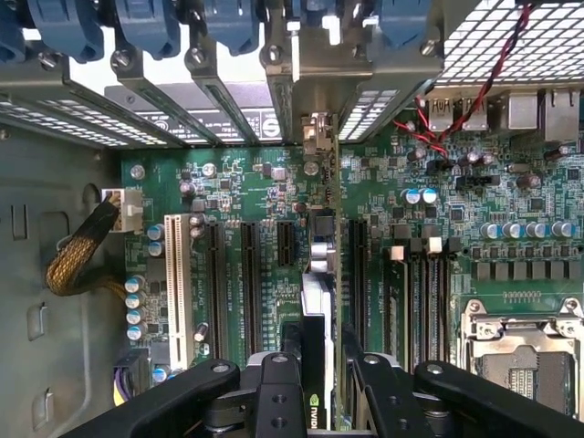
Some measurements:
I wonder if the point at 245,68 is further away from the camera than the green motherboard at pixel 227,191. No
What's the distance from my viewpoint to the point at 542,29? Approximately 11.5 cm
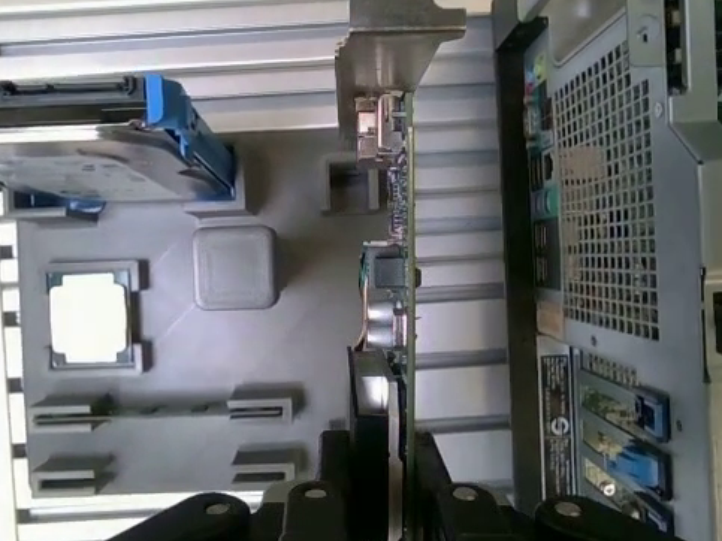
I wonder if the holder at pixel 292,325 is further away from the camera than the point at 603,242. Yes
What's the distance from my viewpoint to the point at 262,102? Approximately 34.4 cm
